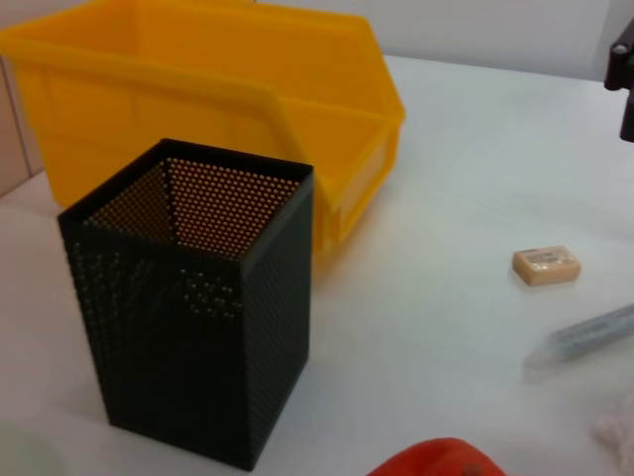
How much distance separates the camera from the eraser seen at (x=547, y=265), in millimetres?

358

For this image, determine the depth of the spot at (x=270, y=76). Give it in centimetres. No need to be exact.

43

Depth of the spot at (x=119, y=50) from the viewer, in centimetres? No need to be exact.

44

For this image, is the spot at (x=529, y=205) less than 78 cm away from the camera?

Yes

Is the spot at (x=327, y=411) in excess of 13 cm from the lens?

Yes

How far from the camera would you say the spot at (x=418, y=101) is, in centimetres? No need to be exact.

60

